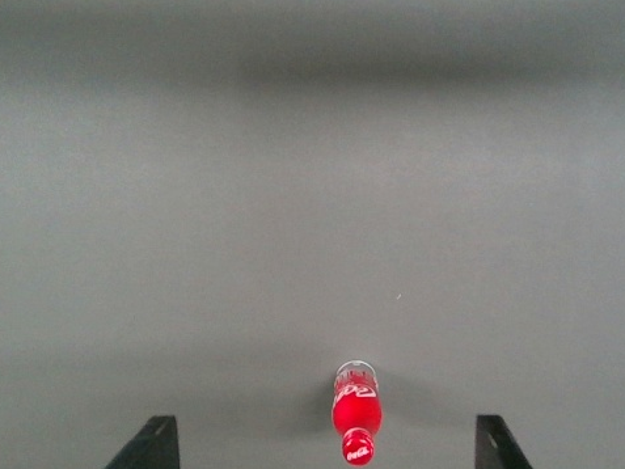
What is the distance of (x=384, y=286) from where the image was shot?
61.8 centimetres

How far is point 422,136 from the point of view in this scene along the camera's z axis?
1.978 ft

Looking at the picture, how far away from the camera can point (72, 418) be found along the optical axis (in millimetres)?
659

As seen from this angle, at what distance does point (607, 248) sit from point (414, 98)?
0.289 meters

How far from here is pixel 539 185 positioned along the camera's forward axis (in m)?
0.594

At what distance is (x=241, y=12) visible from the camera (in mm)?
607

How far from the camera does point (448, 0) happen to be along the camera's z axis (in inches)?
23.15

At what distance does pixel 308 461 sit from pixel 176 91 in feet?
1.544

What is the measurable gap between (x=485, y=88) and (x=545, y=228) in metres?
0.179

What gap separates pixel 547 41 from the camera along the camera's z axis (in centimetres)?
58.4

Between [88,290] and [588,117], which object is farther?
[88,290]

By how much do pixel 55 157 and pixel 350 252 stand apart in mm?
359

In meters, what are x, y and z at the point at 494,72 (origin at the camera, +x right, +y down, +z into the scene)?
(0.211, -0.187, 0.592)

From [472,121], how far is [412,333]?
262 mm

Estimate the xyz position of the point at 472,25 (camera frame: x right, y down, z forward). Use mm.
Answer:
(183, -239, 590)

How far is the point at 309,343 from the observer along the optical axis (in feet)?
2.056

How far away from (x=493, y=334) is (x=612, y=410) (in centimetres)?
17.6

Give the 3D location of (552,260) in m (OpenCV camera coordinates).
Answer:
(0.285, 0.030, 0.598)

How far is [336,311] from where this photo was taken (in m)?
0.624
